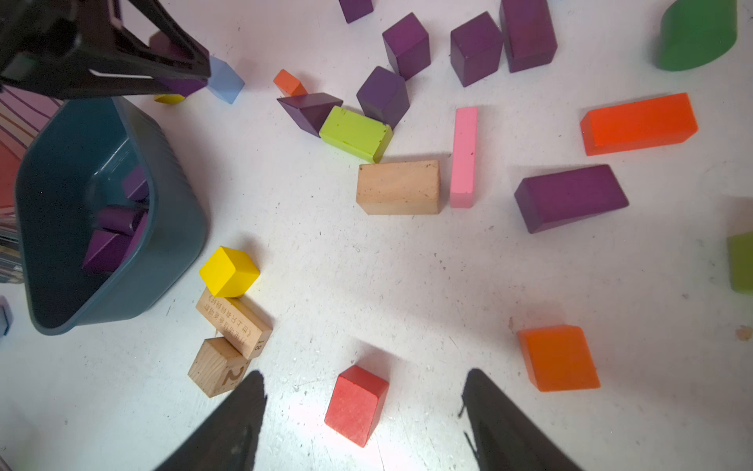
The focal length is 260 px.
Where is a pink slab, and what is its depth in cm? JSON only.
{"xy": [466, 116], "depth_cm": 18.9}
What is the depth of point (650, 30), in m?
0.190
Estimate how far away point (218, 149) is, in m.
0.305
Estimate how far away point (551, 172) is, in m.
0.190
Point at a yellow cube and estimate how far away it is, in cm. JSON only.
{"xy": [228, 273], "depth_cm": 22.4}
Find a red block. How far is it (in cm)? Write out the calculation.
Pixel: (357, 403)
Edges: (333, 393), (379, 416)
Apparent size = √((379 − 333)² + (416 − 393)²) = 51 px
Actual size ≈ 3.3 cm
Depth = focal length × actual size / apparent size = 260 × 3.3 / 51 = 16.8 cm
